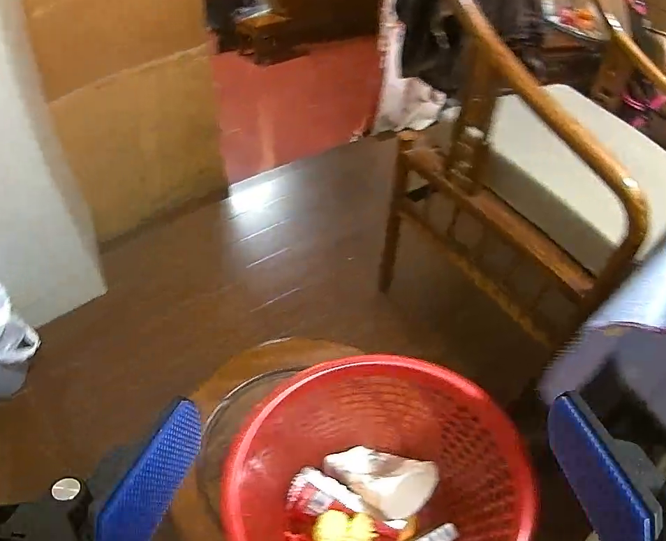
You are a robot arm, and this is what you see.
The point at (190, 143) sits 1.368 meters from the camera.
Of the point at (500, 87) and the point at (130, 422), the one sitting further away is the point at (130, 422).
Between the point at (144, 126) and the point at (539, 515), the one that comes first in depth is the point at (539, 515).
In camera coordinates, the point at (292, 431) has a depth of 0.328 meters.
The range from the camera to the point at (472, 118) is 0.605 meters.
